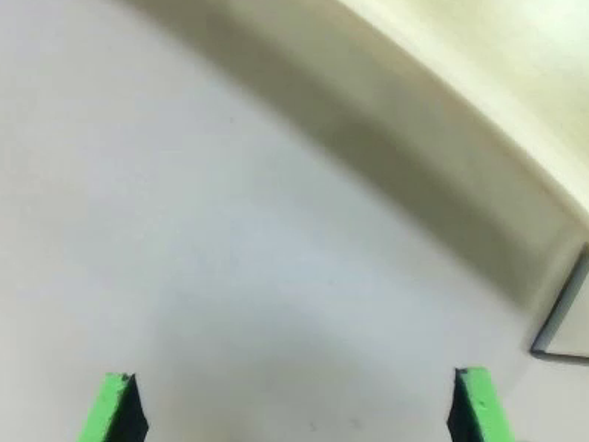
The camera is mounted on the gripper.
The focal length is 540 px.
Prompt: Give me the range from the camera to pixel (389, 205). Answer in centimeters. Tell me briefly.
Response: Estimated at 32.3 cm.

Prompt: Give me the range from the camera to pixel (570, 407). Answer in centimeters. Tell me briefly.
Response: Estimated at 32.4 cm.

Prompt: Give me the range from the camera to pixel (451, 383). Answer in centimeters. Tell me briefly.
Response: Estimated at 31.4 cm.

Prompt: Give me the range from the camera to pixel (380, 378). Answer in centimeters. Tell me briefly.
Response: Estimated at 30.9 cm.

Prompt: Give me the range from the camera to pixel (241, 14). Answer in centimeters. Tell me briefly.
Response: Estimated at 32.6 cm.

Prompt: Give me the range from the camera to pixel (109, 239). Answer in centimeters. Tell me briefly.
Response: Estimated at 29.8 cm.

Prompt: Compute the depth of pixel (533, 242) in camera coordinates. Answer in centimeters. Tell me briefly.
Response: Approximately 33.5 cm.

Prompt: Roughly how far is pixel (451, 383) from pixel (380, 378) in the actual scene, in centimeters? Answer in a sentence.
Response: That's roughly 4.7 cm.

